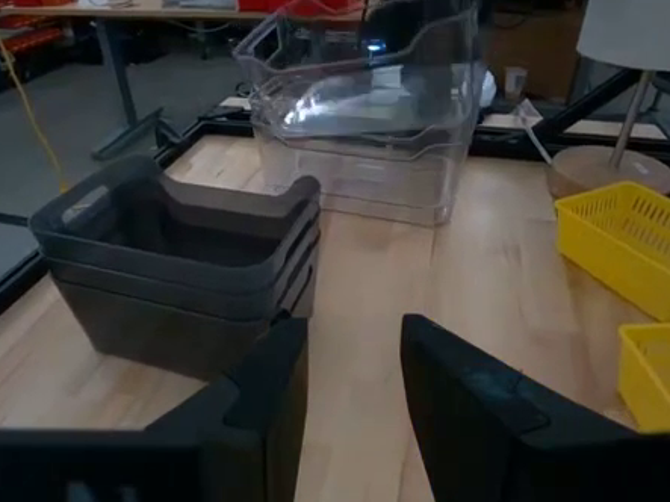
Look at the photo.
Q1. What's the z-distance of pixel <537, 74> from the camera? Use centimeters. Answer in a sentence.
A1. From where the picture was taken, pixel <537, 74> is about 290.1 centimeters away.

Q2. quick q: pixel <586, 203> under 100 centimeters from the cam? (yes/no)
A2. yes

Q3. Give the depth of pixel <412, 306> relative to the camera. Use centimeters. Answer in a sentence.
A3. Seen from the camera, pixel <412, 306> lies at a depth of 46.6 centimeters.

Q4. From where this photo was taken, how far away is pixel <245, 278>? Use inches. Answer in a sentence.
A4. From the lens, pixel <245, 278> is about 12.2 inches away.

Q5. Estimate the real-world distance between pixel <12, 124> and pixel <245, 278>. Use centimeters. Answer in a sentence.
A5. Pixel <12, 124> and pixel <245, 278> sit about 401.3 centimeters from each other.

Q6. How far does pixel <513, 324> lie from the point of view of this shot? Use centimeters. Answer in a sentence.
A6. From the viewpoint of this photo, pixel <513, 324> is 44.7 centimeters away.

